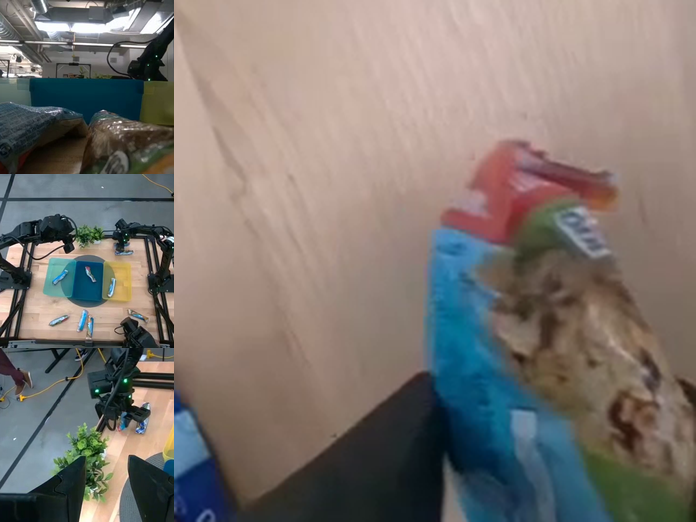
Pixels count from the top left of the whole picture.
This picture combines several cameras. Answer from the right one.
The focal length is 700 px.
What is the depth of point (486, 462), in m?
0.086
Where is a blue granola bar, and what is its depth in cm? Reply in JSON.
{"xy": [567, 457], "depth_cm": 7.8}
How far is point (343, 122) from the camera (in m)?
0.098
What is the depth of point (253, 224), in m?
0.100
